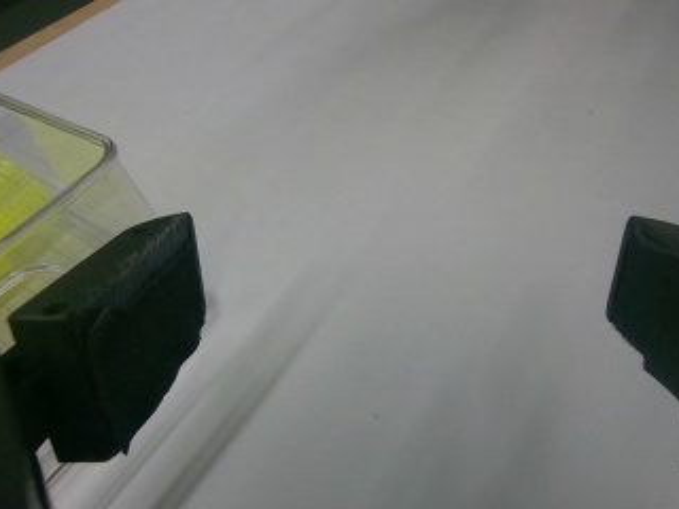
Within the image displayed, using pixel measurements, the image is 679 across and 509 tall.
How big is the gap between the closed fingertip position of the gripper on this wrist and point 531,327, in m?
0.07

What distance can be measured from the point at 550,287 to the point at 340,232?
89 mm

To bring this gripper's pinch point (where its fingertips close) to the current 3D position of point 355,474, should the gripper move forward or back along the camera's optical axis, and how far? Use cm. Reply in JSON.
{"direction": "forward", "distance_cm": 2.9}

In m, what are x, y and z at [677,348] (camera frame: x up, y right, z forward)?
(-0.016, 0.057, 0.073)

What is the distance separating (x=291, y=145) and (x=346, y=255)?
0.09 meters

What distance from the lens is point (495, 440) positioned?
13.6cm

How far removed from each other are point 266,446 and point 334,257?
0.08 m

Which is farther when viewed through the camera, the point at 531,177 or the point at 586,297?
the point at 531,177

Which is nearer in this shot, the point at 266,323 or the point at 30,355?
the point at 30,355

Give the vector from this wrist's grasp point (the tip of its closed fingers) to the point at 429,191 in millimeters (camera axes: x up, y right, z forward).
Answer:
(31, 23, 97)

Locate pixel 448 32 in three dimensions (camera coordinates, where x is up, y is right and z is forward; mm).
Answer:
(144, 71, 294)

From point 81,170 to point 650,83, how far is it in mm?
264

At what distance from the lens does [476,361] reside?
153 mm

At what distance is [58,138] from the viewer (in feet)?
0.51

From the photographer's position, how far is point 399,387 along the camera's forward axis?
15.3 centimetres

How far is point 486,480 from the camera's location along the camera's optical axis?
0.426ft

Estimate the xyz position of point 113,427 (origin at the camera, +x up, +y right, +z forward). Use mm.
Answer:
(-25, -32, 68)

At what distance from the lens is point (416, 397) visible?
0.15 m

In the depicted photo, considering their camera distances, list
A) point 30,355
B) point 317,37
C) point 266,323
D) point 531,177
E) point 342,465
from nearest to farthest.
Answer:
point 30,355, point 342,465, point 266,323, point 531,177, point 317,37

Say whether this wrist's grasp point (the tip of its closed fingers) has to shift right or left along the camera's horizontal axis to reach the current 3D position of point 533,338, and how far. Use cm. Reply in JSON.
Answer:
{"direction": "right", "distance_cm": 4.9}

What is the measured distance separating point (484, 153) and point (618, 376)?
0.12m

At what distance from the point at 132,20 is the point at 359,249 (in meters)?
0.34

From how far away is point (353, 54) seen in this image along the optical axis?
299 millimetres

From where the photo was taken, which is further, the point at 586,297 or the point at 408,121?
the point at 408,121

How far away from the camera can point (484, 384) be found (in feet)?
0.48

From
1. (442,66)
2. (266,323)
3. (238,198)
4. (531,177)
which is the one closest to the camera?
(266,323)

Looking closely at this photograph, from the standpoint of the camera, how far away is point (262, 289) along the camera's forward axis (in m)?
0.19
